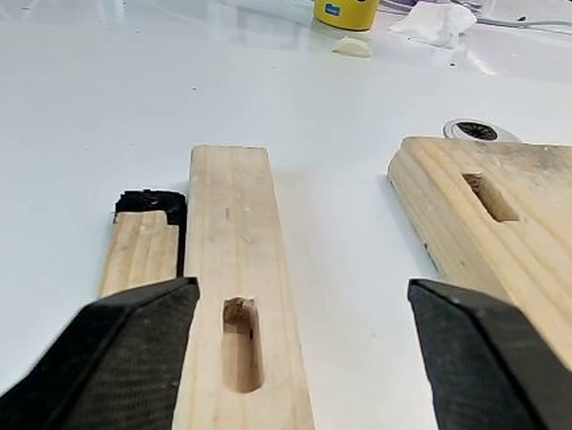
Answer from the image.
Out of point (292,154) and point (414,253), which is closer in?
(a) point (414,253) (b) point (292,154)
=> a
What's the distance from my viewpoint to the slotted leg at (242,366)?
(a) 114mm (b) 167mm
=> a
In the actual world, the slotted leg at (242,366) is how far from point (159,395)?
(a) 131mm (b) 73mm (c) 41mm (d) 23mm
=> c
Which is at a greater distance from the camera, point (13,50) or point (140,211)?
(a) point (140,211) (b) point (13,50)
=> b
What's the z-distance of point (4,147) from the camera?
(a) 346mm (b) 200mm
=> b
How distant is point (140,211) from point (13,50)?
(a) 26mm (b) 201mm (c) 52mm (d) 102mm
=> b
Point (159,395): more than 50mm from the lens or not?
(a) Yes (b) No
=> a
